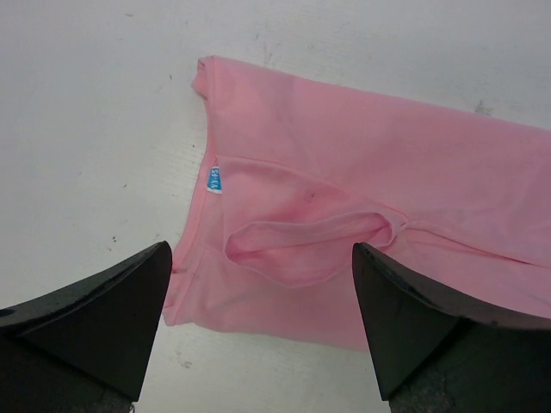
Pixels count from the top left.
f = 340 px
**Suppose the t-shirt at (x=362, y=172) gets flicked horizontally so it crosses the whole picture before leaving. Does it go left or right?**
left

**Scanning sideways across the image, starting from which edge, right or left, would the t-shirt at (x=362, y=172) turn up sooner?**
right

